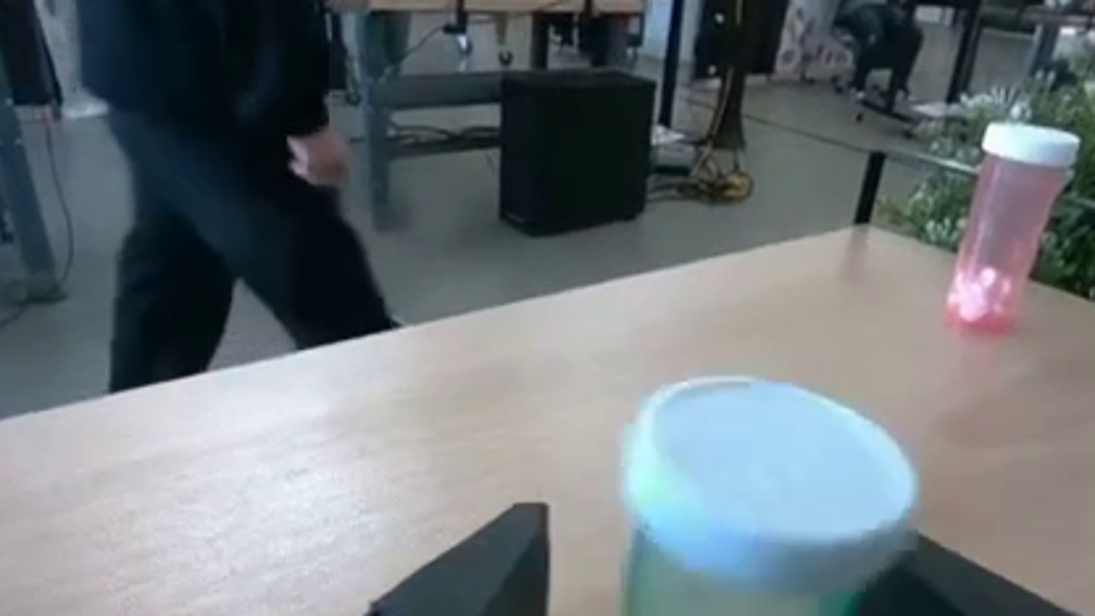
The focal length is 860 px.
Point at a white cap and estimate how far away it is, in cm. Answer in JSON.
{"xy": [819, 493], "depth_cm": 8.4}
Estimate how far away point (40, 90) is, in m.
3.490
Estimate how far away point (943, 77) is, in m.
5.435
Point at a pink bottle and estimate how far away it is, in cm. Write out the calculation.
Pixel: (1030, 154)
Edges: (968, 218), (1040, 234)
Size in pixels = sqrt((1040 - 968)^2 + (234 - 218)^2) = 74 px
Physical size: about 2.2 cm
Depth = focal length * physical size / size in pixels = 860 * 2.2 / 74 = 25.6 cm
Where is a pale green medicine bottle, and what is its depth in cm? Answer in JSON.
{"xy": [772, 525], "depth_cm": 7.9}
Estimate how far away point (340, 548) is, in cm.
15.3
